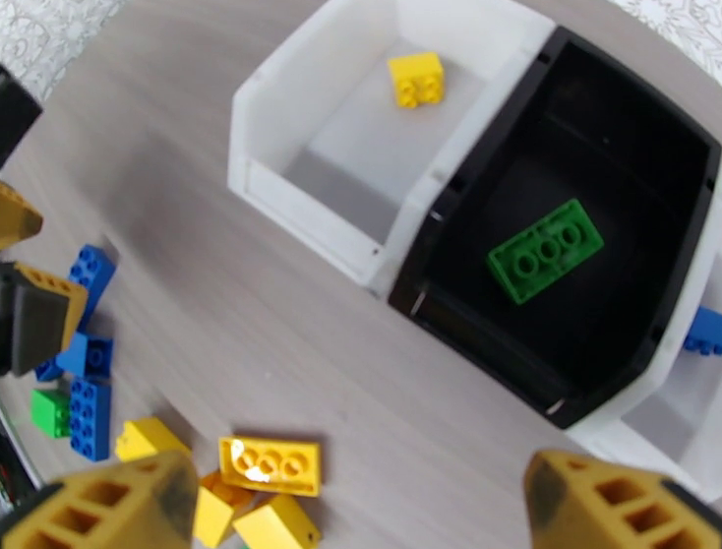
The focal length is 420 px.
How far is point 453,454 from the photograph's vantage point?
8.71 inches

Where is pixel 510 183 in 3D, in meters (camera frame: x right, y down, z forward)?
(0.092, -0.056, 0.240)

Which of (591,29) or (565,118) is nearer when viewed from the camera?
(565,118)

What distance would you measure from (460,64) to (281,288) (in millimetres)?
200

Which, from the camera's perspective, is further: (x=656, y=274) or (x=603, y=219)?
(x=603, y=219)

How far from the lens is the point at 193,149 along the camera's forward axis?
29.2cm

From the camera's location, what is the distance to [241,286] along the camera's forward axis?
0.863 feet

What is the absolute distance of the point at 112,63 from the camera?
343mm

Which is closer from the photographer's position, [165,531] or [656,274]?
[165,531]

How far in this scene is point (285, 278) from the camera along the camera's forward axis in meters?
0.259

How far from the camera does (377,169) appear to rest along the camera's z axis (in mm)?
260

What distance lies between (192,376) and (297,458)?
93mm

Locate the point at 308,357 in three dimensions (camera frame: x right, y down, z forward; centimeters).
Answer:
(-3.2, 5.0, 24.7)

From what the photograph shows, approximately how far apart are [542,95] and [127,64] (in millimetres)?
394

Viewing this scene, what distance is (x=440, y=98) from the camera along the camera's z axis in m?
0.257

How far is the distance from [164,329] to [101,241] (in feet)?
0.347

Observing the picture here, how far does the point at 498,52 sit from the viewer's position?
22.4cm

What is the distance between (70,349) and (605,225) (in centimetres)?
38.4

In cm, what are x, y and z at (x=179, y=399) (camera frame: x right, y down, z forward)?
(-12.6, 8.7, 25.6)

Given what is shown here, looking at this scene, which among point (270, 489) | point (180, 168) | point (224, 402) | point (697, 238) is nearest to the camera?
point (697, 238)

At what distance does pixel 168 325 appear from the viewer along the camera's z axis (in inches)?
10.54

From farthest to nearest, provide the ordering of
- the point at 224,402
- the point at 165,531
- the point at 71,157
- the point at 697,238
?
the point at 71,157
the point at 224,402
the point at 697,238
the point at 165,531

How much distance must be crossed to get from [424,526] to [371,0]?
328mm
